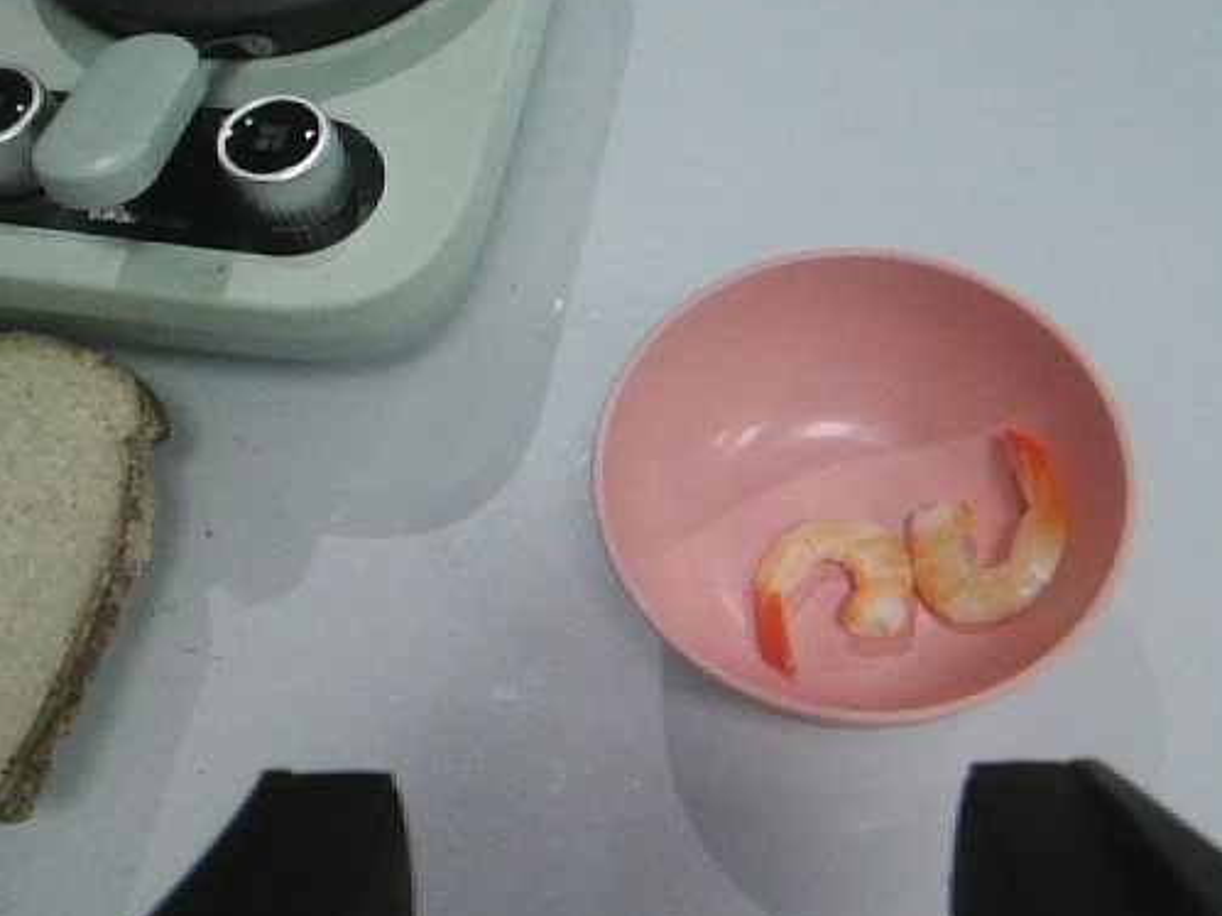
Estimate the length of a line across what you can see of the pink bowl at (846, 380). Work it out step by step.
Actual span ≈ 13.3 cm
Edges: (625, 368), (1099, 605)
Apparent span = √((1099 - 625)² + (605 - 368)²) = 530 px
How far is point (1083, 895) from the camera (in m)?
0.09
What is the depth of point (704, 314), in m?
0.33
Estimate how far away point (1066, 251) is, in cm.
40.3
